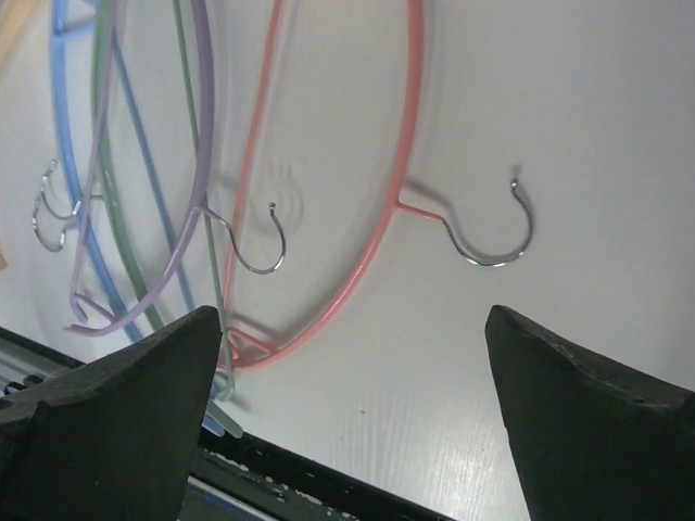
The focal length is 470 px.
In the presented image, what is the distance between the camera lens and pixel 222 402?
431 millimetres

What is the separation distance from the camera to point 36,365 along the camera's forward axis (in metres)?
0.57

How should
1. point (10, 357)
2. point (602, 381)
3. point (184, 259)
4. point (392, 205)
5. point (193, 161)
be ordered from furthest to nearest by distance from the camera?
point (10, 357), point (184, 259), point (193, 161), point (392, 205), point (602, 381)

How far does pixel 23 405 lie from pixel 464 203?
243 millimetres

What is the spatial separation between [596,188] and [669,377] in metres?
0.11

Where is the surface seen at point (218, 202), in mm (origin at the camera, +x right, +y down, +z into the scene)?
(-100, -45, 365)

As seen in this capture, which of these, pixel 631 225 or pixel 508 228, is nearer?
pixel 631 225

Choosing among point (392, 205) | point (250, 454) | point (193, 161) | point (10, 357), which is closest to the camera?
point (392, 205)

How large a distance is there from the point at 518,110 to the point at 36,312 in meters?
0.55

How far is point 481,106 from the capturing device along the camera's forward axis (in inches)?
10.12

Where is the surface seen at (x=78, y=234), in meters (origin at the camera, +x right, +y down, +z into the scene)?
(-0.261, -0.025, 0.458)

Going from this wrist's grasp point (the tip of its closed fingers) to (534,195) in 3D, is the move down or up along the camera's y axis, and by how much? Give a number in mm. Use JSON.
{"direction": "up", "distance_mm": 53}

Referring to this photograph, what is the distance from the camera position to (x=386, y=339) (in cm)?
33.2

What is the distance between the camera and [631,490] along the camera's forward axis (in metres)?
0.07

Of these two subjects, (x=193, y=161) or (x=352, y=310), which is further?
(x=193, y=161)

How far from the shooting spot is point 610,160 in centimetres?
23.6

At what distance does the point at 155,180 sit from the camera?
0.39 m

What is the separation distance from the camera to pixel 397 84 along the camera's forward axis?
0.902 ft

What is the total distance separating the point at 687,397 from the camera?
0.08 metres

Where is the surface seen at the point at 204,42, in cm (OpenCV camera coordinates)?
(-10.0, -15.2, 32.7)

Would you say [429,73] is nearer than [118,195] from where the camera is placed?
Yes

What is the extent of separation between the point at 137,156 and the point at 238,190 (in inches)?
4.16

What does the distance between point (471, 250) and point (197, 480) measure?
1.269ft

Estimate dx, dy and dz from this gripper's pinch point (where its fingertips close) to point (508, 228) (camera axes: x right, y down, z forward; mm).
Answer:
(92, -36, 121)

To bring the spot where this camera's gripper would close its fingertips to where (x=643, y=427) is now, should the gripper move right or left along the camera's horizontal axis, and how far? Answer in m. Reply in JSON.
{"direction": "right", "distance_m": 0.042}

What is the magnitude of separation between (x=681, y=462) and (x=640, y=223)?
21.5cm

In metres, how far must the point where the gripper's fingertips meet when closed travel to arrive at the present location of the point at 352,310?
0.19
